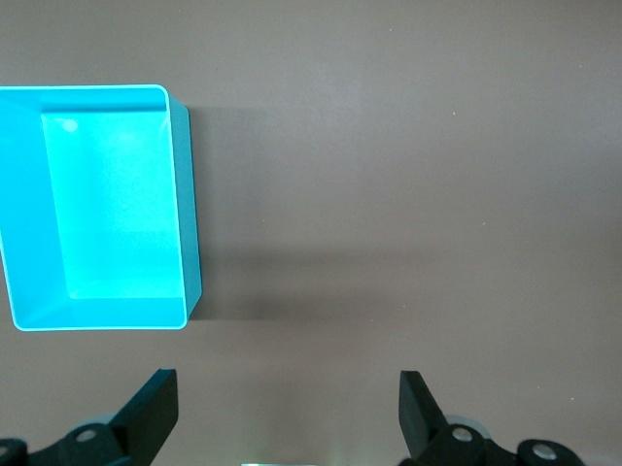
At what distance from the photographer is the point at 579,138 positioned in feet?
1.85

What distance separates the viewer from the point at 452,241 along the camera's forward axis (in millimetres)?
597

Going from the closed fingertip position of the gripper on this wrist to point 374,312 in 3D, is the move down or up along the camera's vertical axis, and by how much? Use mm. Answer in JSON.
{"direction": "down", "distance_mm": 61}

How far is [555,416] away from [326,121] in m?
0.65

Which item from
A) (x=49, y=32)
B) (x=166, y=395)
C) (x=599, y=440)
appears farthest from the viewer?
(x=599, y=440)

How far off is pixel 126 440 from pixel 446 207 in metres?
0.55

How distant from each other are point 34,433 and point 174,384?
74.6cm

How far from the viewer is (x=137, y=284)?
61.5cm

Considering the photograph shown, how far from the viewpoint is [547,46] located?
53.9cm

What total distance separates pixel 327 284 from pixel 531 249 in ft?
1.09

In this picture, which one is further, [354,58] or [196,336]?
[196,336]

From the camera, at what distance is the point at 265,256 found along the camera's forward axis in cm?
60.4

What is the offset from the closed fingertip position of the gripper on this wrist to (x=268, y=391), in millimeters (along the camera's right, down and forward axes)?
(-68, 206, 488)

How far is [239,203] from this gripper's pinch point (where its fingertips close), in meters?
0.45

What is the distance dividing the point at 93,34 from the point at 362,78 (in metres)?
0.39

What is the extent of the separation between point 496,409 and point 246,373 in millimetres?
442

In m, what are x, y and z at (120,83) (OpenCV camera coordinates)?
(-0.285, -0.227, 0.552)

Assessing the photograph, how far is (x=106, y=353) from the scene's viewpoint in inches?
25.17

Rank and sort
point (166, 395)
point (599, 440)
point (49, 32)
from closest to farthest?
1. point (166, 395)
2. point (49, 32)
3. point (599, 440)

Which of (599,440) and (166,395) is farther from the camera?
(599,440)

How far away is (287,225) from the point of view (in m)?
0.59

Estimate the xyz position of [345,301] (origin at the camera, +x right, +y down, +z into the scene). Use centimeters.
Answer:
(5.2, 10.5, 61.8)

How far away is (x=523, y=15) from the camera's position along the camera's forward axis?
0.53 m

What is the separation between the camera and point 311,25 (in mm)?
535

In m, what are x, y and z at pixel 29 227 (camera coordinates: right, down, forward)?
(-0.413, -0.014, 0.543)

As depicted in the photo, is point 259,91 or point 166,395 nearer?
point 166,395

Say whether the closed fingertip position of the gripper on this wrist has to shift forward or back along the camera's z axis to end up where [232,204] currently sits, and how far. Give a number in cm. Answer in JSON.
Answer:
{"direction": "forward", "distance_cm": 42.3}
